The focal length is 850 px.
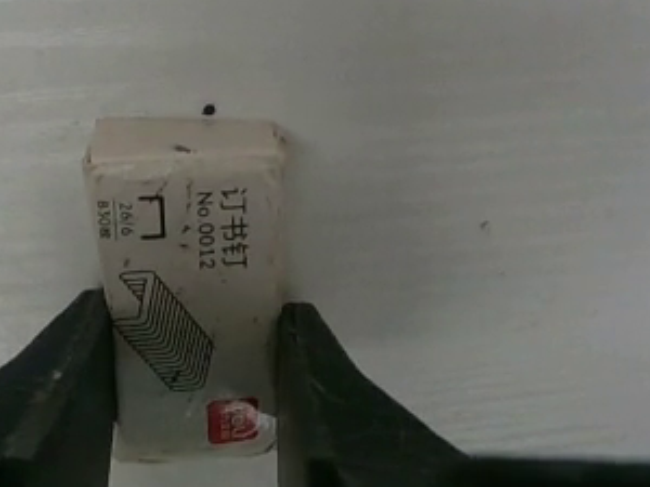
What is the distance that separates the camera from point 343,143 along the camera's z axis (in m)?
0.140

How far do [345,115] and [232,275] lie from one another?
0.032 meters

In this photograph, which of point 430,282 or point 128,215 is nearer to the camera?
point 128,215

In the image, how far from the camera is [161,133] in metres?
0.129

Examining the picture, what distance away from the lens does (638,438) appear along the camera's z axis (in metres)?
0.173

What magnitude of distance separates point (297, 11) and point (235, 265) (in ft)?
0.133

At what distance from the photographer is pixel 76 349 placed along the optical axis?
0.115 meters

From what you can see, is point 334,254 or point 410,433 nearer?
point 410,433

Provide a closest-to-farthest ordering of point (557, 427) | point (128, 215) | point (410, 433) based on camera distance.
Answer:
point (410, 433) < point (128, 215) < point (557, 427)

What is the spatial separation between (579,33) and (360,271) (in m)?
0.053

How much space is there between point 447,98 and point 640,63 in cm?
3.2

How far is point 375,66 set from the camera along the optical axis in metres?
0.136

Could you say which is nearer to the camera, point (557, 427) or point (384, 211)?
point (384, 211)

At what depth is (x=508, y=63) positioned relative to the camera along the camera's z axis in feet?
0.457

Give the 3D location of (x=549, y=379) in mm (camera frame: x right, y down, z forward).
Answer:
(41, 25, 165)

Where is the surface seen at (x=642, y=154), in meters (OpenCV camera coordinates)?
(0.053, -0.015, 0.149)

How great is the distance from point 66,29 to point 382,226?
62 mm

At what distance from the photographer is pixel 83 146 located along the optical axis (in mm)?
134

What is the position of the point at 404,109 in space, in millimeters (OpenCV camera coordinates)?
(13, -22, 140)

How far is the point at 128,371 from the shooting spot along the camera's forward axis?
0.136m

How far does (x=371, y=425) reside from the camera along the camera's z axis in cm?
9.1

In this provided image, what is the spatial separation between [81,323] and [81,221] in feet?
0.070

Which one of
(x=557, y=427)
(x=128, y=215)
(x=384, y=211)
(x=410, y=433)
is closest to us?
(x=410, y=433)
